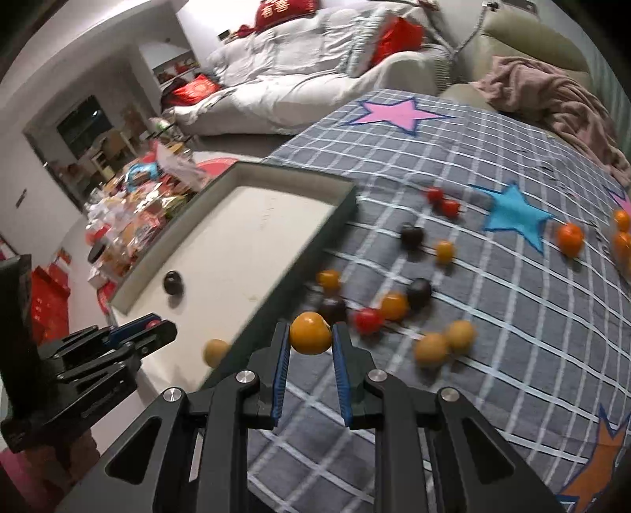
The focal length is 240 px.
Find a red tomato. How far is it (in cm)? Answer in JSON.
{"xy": [369, 321], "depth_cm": 17.5}
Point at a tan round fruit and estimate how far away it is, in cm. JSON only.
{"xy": [432, 348], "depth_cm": 14.5}
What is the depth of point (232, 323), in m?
0.217
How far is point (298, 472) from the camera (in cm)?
13.2
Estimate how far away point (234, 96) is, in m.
1.369
